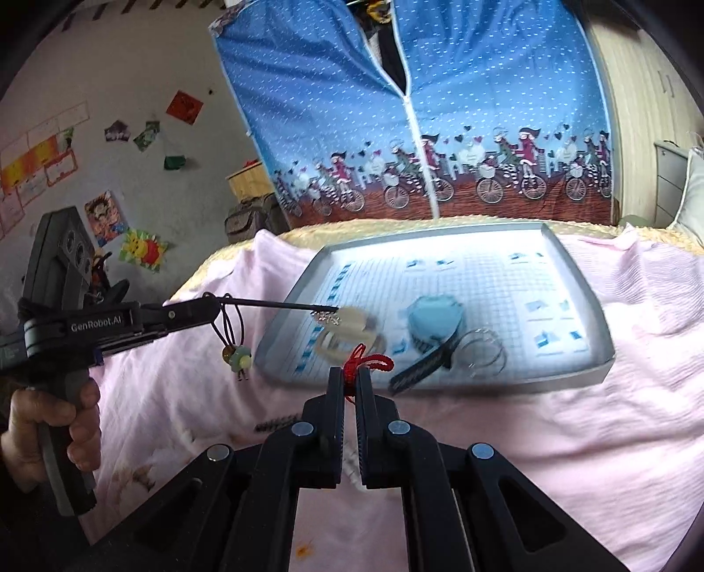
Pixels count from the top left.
- Where along the depth axis is the point at (286, 128), counting from the camera?
a. 961 mm b. 3724 mm c. 1892 mm
- a
- Range to the point at (277, 159)?
a. 9260 mm b. 1085 mm c. 4531 mm d. 2217 mm
- b
- I'd like the distance from the camera to the point at (137, 291).
a. 2461 mm b. 1559 mm
- b
